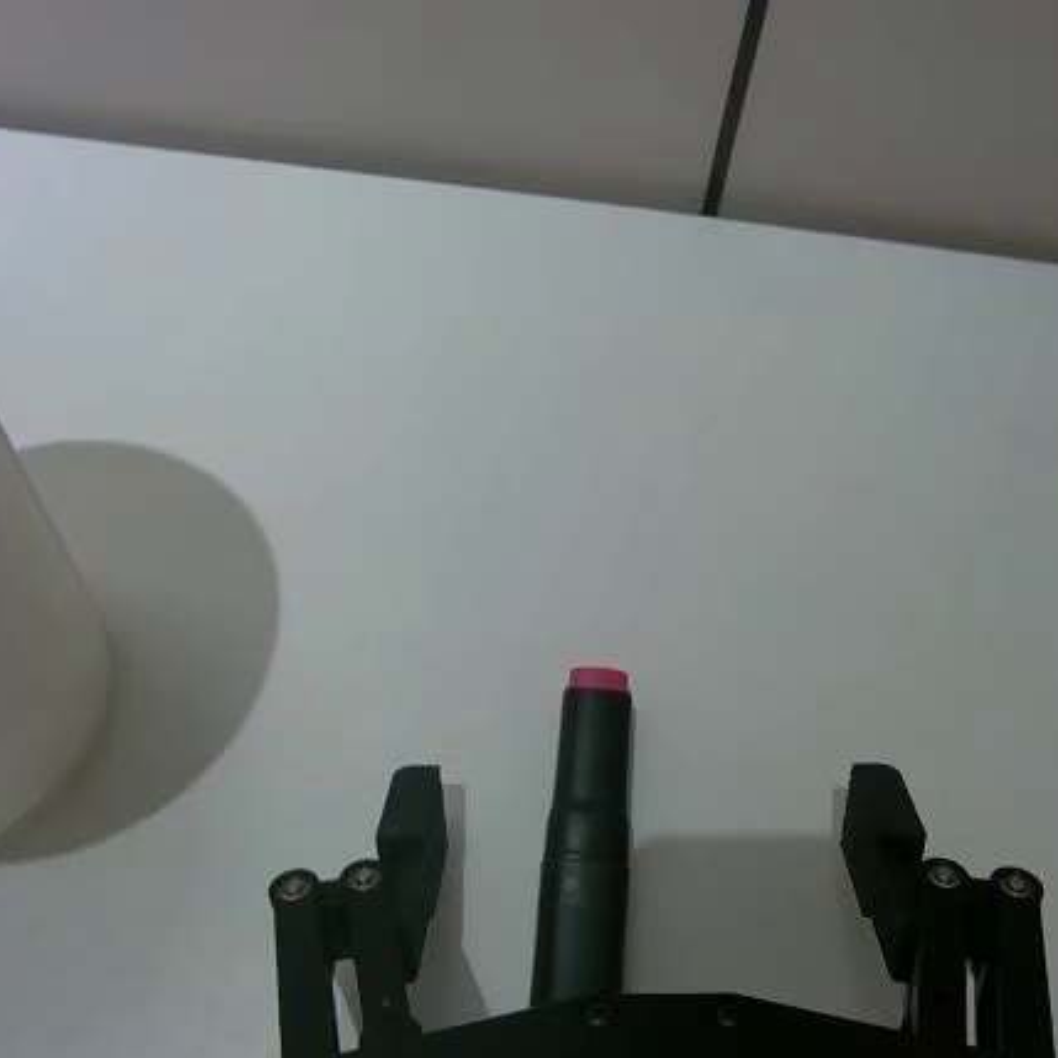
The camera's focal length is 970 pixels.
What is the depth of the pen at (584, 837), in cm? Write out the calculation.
Physical size ~ 1.5 cm
Edges: (545, 835), (629, 840)
Size in pixels = sqrt((629 - 545)**2 + (840 - 835)**2) = 84 px
Distance = focal length * physical size / size in pixels = 970 * 1.5 / 84 = 17.3 cm
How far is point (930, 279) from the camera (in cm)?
26.5
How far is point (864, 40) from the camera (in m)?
0.227
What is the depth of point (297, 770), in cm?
18.9
